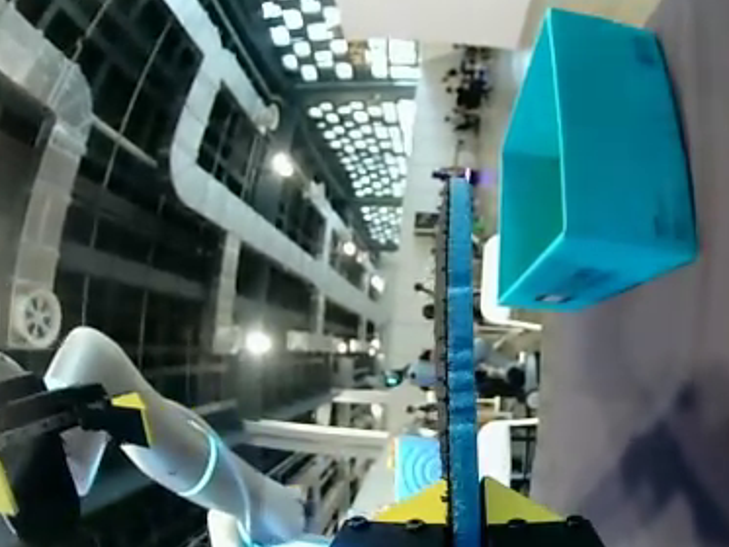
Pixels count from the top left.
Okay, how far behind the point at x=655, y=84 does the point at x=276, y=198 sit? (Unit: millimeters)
6692 millimetres
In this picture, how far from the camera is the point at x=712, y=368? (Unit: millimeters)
246 millimetres
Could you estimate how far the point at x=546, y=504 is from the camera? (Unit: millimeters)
669 millimetres
